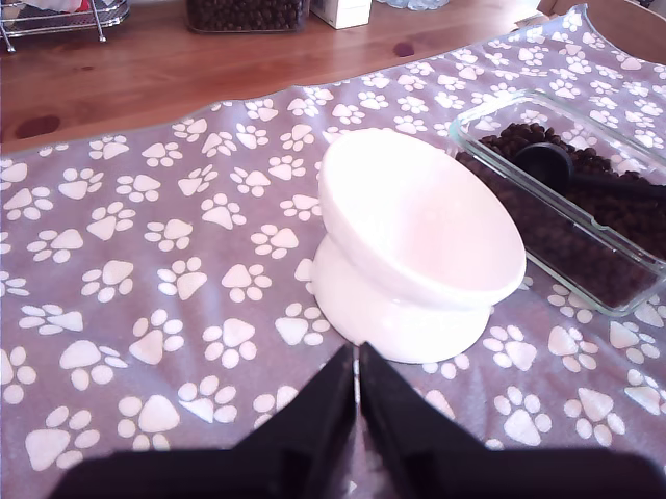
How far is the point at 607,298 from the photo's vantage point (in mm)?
312

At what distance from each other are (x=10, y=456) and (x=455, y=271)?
0.806ft

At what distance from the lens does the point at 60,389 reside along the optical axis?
24.0 cm

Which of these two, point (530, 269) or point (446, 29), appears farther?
point (446, 29)

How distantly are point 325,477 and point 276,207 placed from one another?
0.288 meters

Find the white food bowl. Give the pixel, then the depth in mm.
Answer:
(416, 240), 299 mm

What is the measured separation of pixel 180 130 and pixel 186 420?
0.870 feet

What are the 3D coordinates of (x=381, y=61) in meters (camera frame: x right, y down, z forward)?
(0.048, -0.227, 0.553)

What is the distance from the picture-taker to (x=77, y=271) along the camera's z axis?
0.970 ft

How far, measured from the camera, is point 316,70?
0.521m

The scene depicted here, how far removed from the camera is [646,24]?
27.46 inches

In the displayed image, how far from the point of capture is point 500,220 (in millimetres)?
294

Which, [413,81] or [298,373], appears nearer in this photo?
[298,373]

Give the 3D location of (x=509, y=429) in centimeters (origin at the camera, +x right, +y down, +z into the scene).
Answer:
(9.2, 9.5, 25.8)

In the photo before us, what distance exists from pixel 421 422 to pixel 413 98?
1.507ft

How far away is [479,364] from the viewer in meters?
0.284

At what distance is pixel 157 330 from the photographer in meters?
0.274

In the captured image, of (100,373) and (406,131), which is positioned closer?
(100,373)
